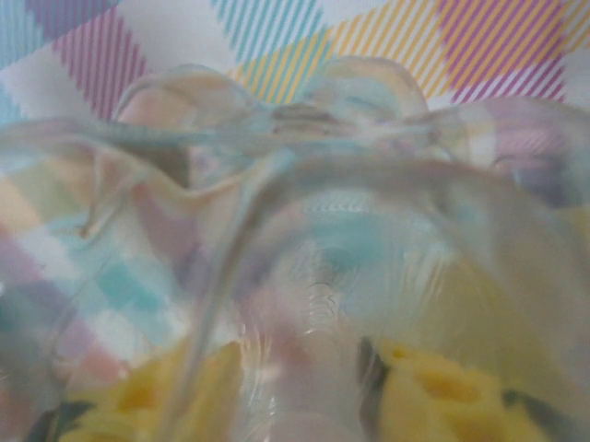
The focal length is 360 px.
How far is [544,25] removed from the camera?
0.285 meters

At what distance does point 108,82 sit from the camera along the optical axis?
369 millimetres

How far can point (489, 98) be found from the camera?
0.320 m

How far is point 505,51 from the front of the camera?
299mm

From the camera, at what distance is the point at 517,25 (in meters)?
0.288

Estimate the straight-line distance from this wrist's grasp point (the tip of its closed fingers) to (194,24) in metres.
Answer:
0.330

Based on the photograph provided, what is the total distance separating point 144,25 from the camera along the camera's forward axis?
33.4 cm

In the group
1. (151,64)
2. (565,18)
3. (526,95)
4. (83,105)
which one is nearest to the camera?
(565,18)

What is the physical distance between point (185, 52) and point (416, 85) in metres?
0.216

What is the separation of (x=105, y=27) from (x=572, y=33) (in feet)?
1.326

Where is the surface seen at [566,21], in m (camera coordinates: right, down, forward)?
(0.216, -0.157, 0.282)

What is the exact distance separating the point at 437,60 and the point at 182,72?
23.5 centimetres

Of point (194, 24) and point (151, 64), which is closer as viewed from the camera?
point (194, 24)

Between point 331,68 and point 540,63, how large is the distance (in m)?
0.174

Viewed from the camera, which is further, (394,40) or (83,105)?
(83,105)

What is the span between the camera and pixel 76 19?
1.119 feet

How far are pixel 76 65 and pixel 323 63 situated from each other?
25.1 cm

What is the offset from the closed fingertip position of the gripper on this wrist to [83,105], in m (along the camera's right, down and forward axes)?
(-0.226, -0.162, 0.296)

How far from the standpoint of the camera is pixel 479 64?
0.307 meters

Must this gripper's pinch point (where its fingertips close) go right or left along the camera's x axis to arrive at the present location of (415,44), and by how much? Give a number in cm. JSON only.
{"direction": "right", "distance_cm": 10.5}

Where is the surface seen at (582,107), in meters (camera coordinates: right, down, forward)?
(0.253, -0.100, 0.311)

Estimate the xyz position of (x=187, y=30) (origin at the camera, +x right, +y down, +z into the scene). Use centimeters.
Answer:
(-9.5, -17.6, 33.0)

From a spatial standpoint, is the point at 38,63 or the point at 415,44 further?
the point at 38,63

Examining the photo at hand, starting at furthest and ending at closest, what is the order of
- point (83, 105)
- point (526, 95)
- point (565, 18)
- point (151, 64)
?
point (83, 105)
point (151, 64)
point (526, 95)
point (565, 18)

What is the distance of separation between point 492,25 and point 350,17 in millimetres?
115

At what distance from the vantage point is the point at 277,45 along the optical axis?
1.066 ft
